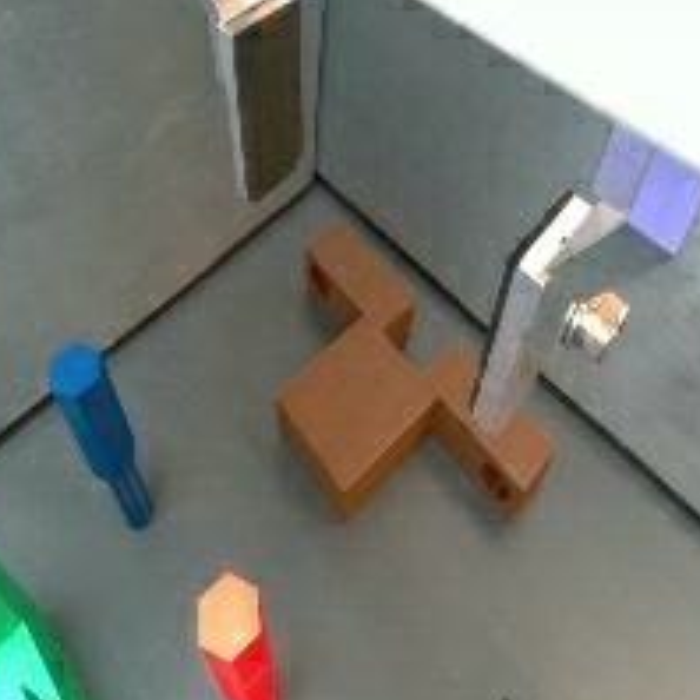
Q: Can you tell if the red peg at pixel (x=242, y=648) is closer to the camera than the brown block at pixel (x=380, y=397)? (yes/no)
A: yes
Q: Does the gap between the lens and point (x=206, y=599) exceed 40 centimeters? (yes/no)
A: no
